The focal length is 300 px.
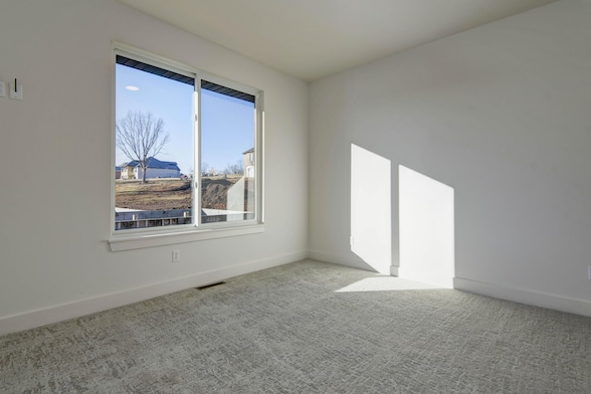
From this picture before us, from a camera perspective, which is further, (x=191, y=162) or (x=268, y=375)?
(x=191, y=162)

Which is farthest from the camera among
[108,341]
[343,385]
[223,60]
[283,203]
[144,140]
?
[283,203]

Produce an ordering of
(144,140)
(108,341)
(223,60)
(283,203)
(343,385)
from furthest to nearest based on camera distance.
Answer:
(283,203) → (223,60) → (144,140) → (108,341) → (343,385)

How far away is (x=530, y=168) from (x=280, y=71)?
318 centimetres

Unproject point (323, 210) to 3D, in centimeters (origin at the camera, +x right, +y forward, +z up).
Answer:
(42, 451, -20)

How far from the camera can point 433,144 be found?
337cm

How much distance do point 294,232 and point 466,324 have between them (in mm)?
2565

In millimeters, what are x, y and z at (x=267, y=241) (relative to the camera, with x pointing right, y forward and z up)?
(-386, 4091, -614)

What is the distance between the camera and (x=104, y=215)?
2.61m

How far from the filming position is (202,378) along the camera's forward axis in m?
1.67

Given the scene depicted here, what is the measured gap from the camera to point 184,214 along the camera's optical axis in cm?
333

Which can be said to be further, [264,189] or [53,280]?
[264,189]

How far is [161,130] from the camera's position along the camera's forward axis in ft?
10.2

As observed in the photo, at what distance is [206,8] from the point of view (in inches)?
108

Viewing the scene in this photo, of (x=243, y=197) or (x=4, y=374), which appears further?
(x=243, y=197)

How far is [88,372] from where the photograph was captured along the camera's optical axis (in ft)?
5.60

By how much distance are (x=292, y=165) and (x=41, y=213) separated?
2.97m

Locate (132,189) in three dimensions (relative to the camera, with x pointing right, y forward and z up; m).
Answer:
(-1.61, 2.89, 0.08)

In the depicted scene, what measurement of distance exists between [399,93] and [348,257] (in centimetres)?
227

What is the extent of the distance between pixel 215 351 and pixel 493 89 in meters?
3.41

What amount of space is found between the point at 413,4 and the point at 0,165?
3.61m

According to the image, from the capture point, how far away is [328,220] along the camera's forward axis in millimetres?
4444

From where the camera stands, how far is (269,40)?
10.9ft
